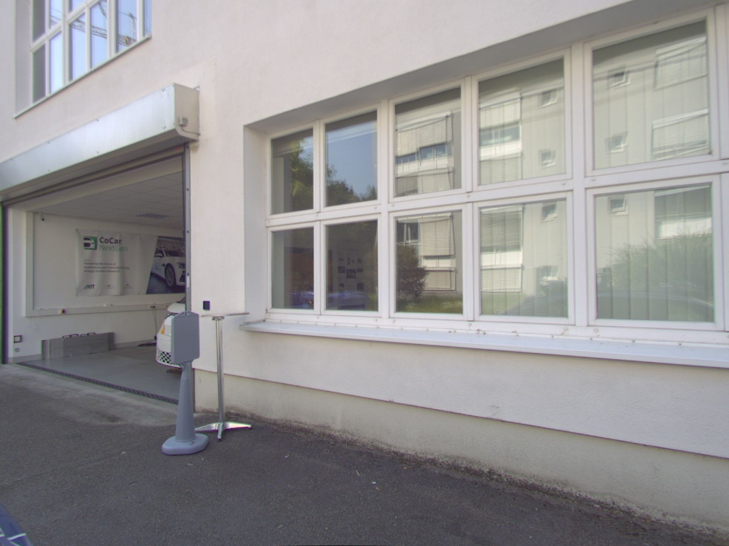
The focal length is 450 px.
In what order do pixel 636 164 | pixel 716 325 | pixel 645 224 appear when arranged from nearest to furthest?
pixel 716 325 → pixel 636 164 → pixel 645 224

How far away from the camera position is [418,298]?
28.6 ft

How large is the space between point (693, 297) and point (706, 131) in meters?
1.09

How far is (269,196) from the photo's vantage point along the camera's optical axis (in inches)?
199

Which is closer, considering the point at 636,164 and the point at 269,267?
the point at 636,164

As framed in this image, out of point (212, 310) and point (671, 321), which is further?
point (212, 310)

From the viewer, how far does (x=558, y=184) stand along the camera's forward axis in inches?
133

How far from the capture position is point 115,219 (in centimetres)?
1023

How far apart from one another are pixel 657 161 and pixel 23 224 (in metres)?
10.8

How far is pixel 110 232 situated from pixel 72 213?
1264mm

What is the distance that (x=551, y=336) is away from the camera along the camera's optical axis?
3.37 meters

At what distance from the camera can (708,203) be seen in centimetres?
321

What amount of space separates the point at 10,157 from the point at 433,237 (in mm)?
8450

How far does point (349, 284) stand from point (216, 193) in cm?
328

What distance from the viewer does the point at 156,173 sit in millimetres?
6357

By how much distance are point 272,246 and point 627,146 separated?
135 inches

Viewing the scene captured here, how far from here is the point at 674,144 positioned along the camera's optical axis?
3290 millimetres

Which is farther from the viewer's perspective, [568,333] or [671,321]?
[568,333]

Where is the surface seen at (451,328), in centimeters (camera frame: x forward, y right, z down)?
(379, 71, 44)

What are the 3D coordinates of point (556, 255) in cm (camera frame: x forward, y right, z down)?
(366, 150, -13)

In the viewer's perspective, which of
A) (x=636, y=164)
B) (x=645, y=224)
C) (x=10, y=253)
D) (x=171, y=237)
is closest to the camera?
(x=636, y=164)

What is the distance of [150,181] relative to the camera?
6612 mm

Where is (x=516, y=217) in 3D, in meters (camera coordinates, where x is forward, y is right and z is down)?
(3.83, 1.25, -0.45)
